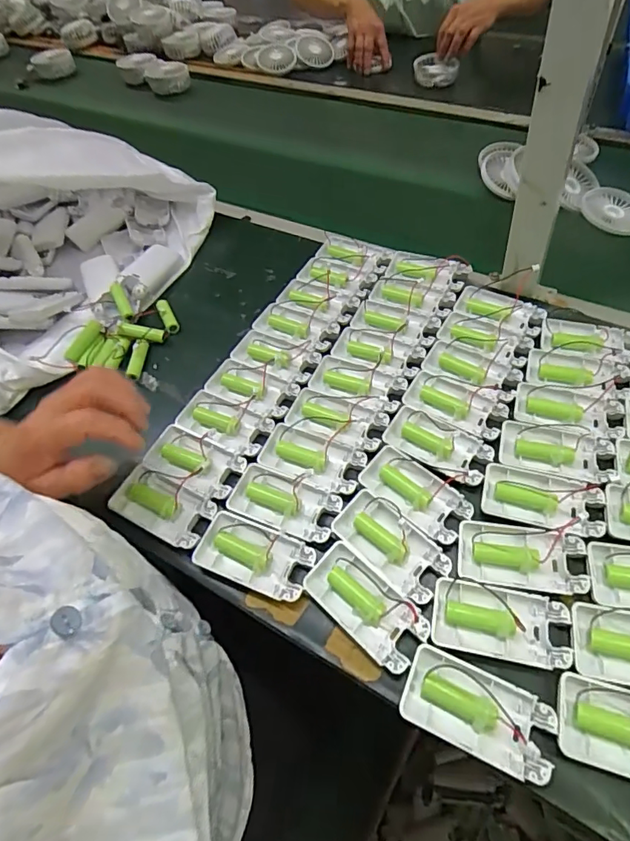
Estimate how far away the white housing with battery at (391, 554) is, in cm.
38.7
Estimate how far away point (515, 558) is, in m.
0.368
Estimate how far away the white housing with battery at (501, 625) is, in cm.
34.9
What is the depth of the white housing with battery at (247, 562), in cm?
39.2
